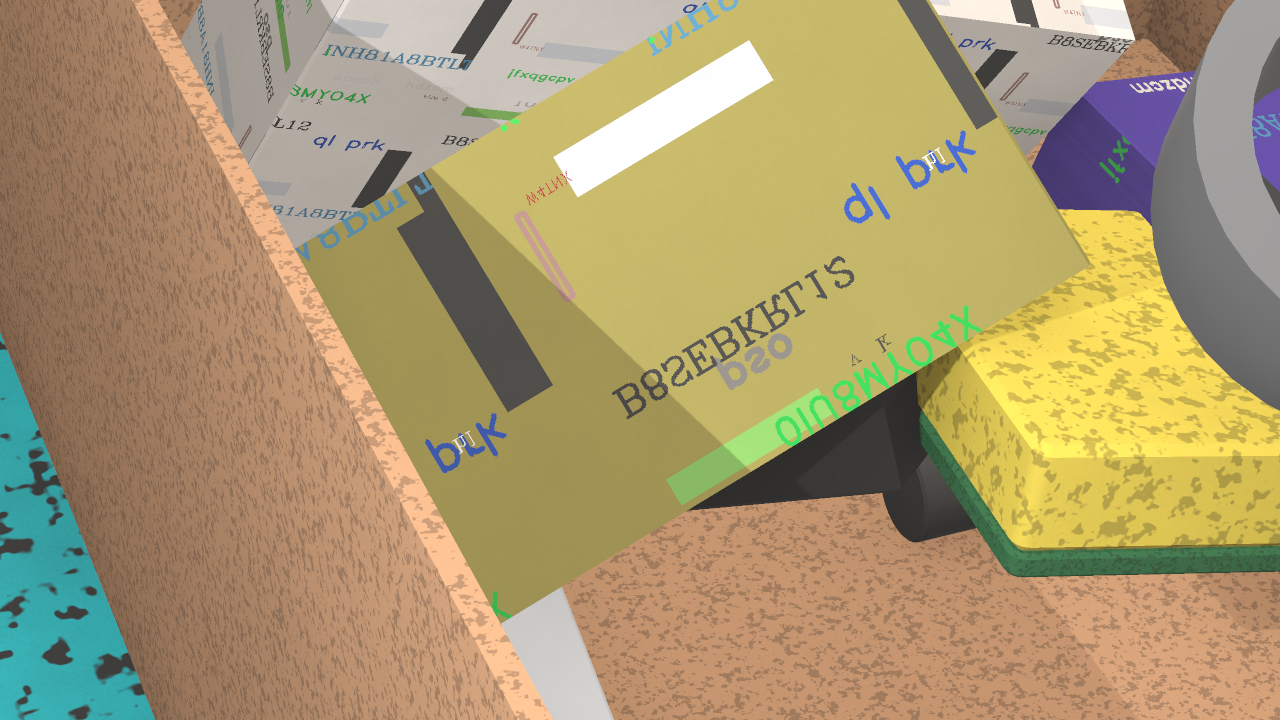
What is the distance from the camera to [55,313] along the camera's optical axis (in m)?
0.768

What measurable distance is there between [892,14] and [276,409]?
0.612 feet

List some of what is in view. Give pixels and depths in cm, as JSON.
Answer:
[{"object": "sponge", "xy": [1105, 428], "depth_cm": 63.8}]

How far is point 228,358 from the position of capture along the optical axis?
0.575 metres

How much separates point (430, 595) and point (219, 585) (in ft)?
0.571

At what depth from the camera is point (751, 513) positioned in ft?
2.677

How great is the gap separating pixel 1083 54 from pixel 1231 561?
0.546ft

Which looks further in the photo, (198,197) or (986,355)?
(986,355)

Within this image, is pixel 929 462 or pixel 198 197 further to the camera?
pixel 929 462

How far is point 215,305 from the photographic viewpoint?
57.7 cm

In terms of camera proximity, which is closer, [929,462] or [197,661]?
[197,661]

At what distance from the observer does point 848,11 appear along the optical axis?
2.168 feet

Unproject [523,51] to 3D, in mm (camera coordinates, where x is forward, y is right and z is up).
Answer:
(724, -28, 73)

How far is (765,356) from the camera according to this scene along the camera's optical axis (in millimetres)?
655

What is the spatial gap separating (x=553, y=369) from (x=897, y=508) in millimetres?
181

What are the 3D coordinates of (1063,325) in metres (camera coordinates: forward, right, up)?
(0.678, 0.094, 0.008)

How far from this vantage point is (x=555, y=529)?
2.137 feet

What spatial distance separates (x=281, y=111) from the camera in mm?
729
